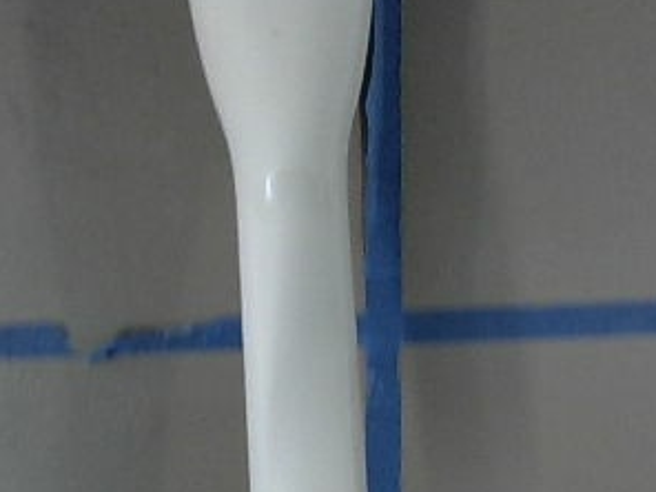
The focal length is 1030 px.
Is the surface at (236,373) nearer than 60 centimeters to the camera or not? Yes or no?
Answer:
Yes
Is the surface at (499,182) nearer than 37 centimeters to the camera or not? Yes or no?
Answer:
Yes
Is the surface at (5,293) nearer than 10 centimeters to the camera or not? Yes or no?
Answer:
No
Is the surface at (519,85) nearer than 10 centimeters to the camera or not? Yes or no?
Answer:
No
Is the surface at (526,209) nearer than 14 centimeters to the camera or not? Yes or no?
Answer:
No
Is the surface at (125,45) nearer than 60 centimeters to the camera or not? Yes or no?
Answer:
Yes
